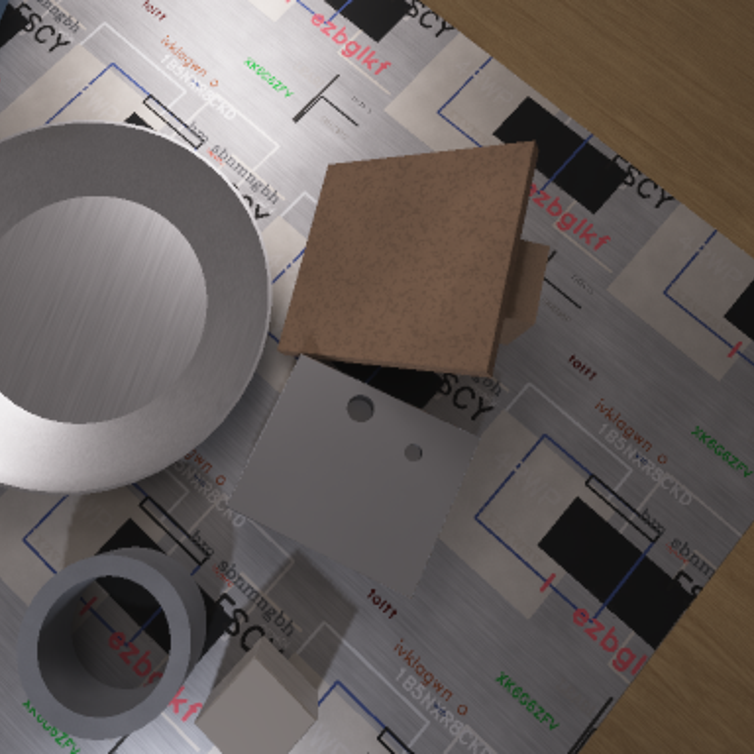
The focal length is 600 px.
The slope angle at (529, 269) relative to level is 0 deg.
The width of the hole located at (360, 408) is 0.7 inches.
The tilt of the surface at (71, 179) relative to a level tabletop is 22 deg.
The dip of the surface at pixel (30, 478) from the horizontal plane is 29 deg.
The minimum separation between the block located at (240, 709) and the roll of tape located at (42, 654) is 0.7 inches.
